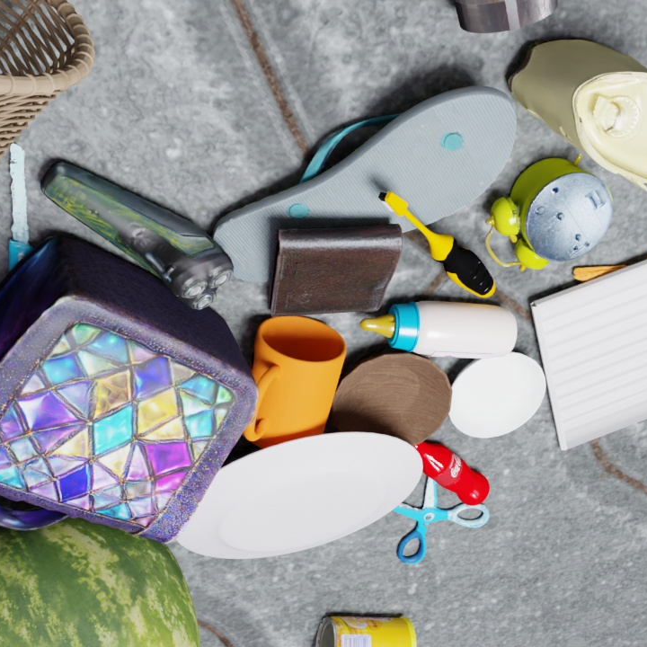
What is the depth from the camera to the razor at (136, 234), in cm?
62.5
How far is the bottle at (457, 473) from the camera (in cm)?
86.1
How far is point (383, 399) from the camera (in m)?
0.778
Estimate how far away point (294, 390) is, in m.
0.672
